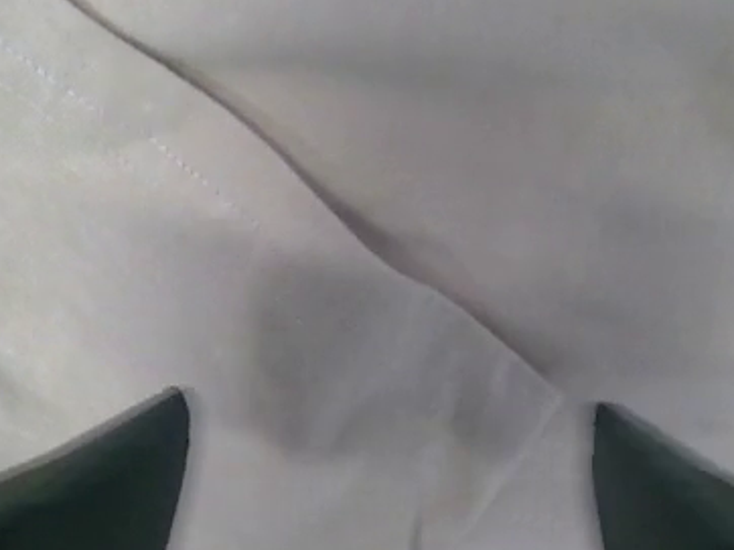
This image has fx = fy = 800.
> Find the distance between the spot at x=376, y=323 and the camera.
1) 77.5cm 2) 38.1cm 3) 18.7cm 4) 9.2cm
3) 18.7cm
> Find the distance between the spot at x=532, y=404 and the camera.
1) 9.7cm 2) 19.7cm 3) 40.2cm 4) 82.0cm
2) 19.7cm
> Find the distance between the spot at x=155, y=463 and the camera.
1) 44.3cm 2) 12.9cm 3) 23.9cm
2) 12.9cm
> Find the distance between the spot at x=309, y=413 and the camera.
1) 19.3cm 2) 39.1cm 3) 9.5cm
1) 19.3cm
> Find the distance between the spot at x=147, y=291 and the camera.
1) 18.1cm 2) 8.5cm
1) 18.1cm
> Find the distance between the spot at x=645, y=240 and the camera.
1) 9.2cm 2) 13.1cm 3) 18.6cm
3) 18.6cm
